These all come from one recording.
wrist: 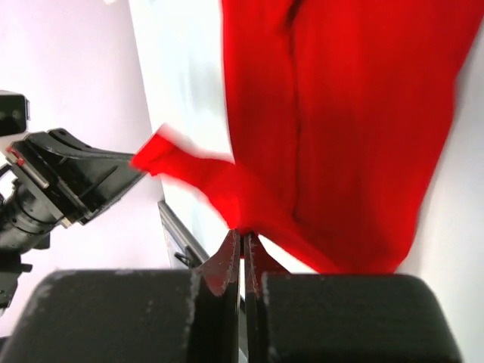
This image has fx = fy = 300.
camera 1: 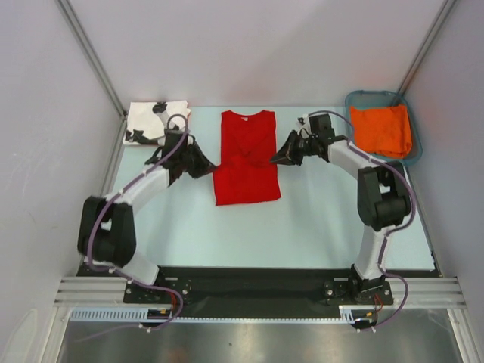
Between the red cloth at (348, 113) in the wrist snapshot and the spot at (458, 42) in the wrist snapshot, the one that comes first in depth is the spot at (458, 42) in the wrist snapshot.
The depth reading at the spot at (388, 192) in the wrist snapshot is 20.7 cm.
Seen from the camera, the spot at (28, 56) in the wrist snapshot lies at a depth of 55.7 cm.
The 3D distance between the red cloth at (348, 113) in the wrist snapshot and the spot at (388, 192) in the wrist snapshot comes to 6.4 cm.
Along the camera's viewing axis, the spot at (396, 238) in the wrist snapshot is 21.5 cm out.
